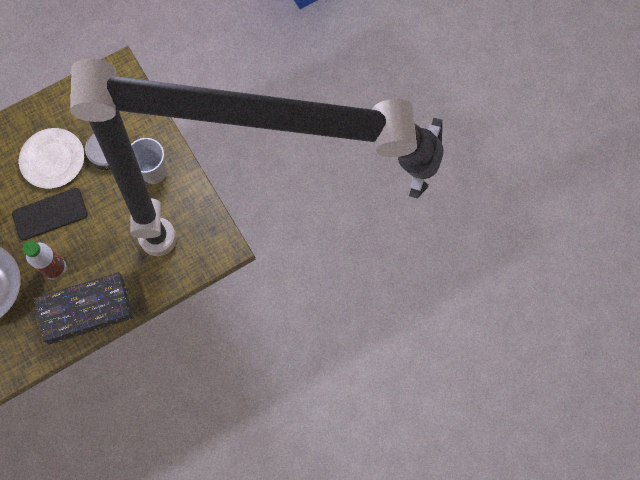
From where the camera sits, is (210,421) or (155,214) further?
(210,421)

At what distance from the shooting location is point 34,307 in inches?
66.36

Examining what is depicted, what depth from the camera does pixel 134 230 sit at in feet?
5.132

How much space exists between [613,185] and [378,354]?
0.958m

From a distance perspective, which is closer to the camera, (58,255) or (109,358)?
(58,255)

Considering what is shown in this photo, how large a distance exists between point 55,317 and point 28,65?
147.9cm

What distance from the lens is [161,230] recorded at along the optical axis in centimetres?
164.7

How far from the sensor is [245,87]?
9.173ft

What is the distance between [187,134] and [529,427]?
1.436 meters

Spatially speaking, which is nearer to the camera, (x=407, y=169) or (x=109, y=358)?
(x=407, y=169)

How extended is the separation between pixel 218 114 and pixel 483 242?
5.482ft

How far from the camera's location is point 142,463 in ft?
7.977

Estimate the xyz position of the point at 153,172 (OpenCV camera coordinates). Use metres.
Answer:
(-0.342, -0.139, 1.686)

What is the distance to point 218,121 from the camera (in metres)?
1.117

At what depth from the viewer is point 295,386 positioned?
2.497 m

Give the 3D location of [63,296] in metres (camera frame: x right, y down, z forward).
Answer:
(-0.517, 0.114, 1.654)

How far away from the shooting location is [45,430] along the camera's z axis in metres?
2.460

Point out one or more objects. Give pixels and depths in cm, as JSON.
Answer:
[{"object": "cup", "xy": [150, 159], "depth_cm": 176.8}, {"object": "plate", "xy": [51, 158], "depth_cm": 177.9}]
